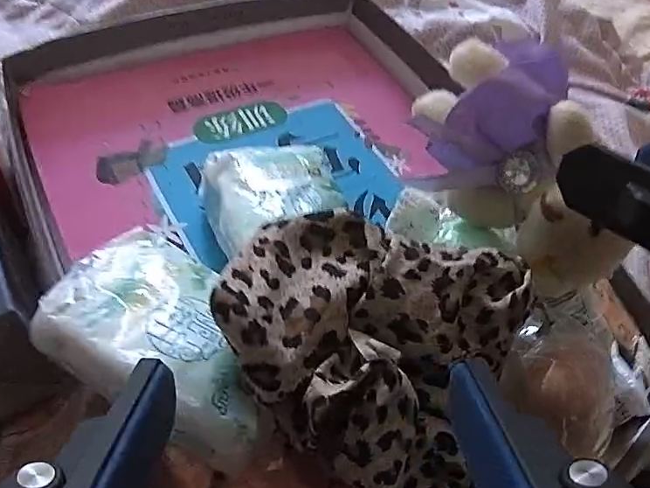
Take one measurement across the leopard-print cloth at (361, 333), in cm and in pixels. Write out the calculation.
True span ≈ 6.7 cm
Edge pixels: (325, 462), (389, 236)
Apparent span = √((389 - 325)² + (462 - 236)²) = 235 px
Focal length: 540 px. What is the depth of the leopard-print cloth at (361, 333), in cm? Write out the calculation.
Depth = focal length × true span / apparent span = 540 × 6.7 / 235 = 15.4 cm
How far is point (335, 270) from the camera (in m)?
0.149
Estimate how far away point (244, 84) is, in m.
0.290
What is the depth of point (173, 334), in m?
0.147
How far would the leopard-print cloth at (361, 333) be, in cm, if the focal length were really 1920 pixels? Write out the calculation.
Depth = focal length × true span / apparent span = 1920 × 6.7 / 235 = 54.7 cm
